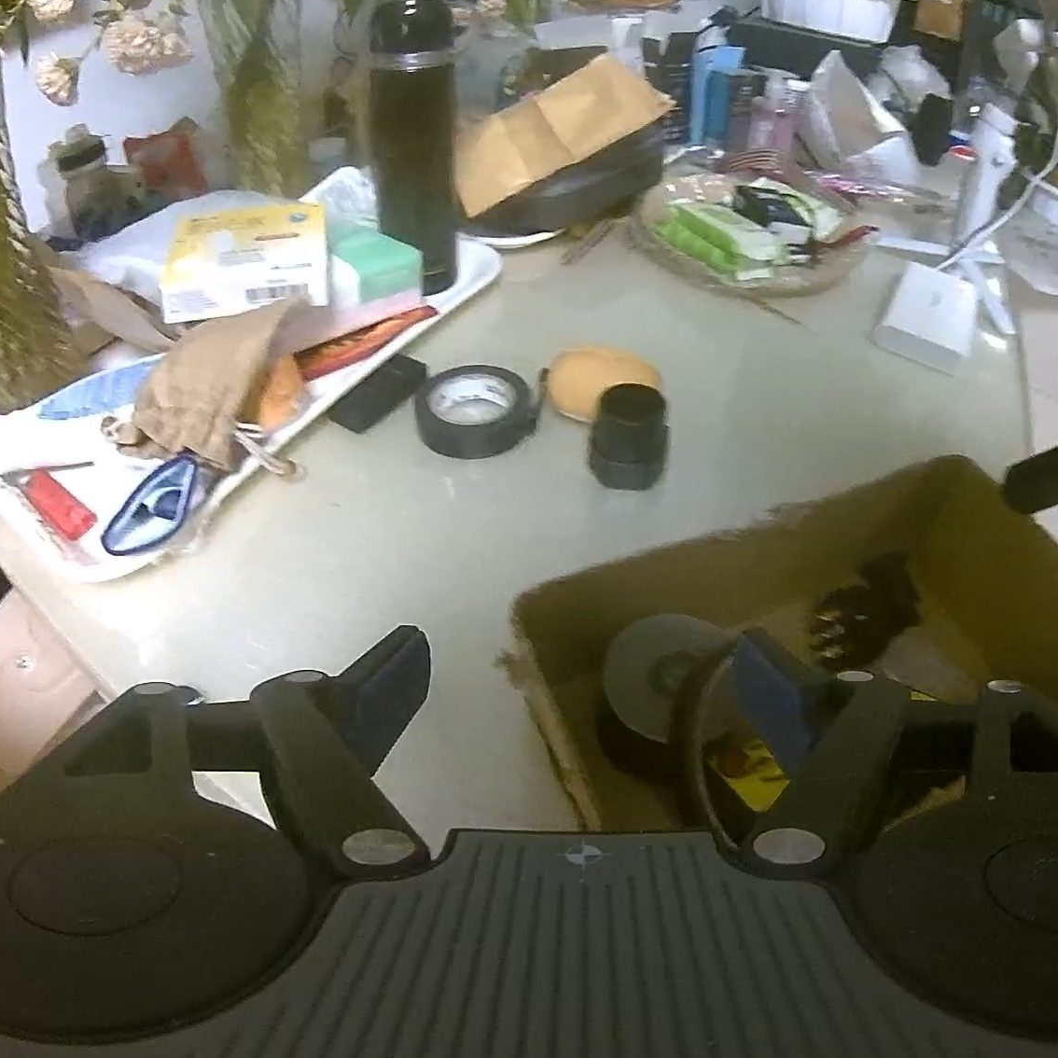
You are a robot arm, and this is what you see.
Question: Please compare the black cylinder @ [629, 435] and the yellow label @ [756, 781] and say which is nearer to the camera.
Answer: yellow label

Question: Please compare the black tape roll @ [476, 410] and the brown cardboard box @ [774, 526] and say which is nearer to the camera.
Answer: brown cardboard box

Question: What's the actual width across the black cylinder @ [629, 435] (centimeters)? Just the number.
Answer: 4.4

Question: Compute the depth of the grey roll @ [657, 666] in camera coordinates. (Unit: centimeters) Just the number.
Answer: 25.9

